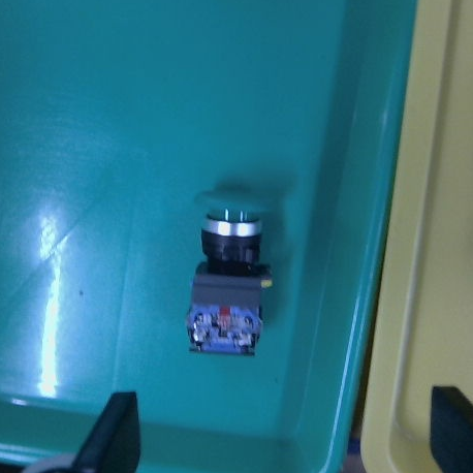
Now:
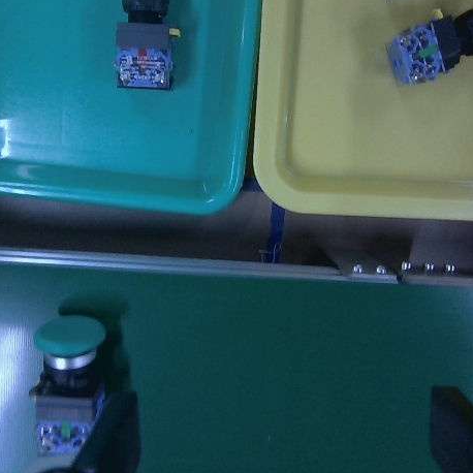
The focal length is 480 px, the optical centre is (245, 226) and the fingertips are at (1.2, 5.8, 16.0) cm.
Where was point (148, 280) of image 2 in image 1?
out of view
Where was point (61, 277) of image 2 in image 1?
out of view
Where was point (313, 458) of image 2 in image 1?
out of view
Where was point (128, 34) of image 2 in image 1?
[207, 289]
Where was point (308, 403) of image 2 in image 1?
out of view
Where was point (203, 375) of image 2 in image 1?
out of view
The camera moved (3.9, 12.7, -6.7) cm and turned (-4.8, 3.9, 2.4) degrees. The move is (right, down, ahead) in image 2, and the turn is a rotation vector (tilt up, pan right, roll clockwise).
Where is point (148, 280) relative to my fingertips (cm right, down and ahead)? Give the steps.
Match in image 1: out of view, so can't triangulate
Depth by eye: about 28.3 cm
Right of the camera = (x - centre x) * depth / focal length = (148 - 245) * 28.3 / 480 = -5.7 cm
Down from the camera = (y - centre y) * depth / focal length = (280 - 226) * 28.3 / 480 = 3.2 cm
Offset = (right, down, depth) - fingertips = (-5.7, 3.2, 28.3) - (1.2, 5.8, 16.0) = (-6.9, -2.6, 12.3) cm
Is that point where the fingertips would close? no
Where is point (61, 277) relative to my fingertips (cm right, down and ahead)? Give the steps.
Match in image 1: out of view, so can't triangulate
Depth by eye: about 28.0 cm
Right of the camera = (x - centre x) * depth / focal length = (61 - 245) * 28.0 / 480 = -10.7 cm
Down from the camera = (y - centre y) * depth / focal length = (277 - 226) * 28.0 / 480 = 3.0 cm
Offset = (right, down, depth) - fingertips = (-10.7, 3.0, 28.0) - (1.2, 5.8, 16.0) = (-11.9, -2.8, 12.0) cm
Is that point where the fingertips would close? no
